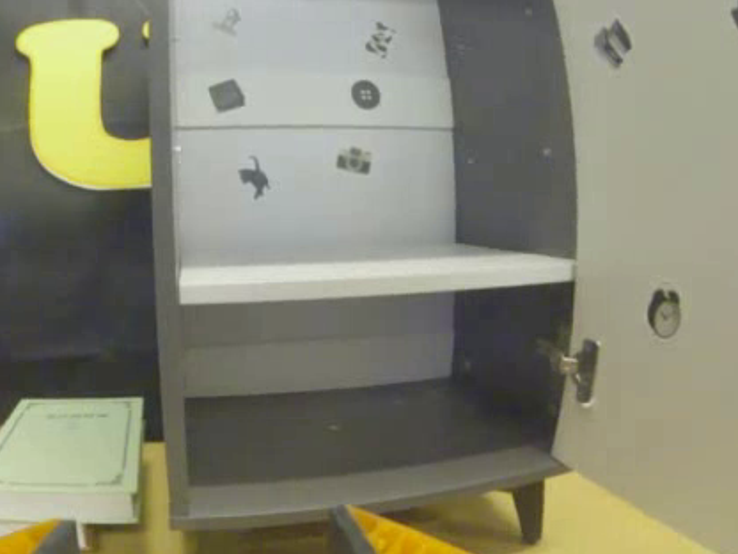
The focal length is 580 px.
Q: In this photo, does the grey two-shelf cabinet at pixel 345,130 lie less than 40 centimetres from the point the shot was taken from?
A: no
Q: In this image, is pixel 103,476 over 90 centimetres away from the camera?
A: no
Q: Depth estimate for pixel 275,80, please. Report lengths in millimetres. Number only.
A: 691
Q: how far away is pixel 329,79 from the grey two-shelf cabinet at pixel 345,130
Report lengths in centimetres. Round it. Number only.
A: 8
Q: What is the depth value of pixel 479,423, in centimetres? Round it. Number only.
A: 63
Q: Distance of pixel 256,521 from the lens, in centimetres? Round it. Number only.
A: 44
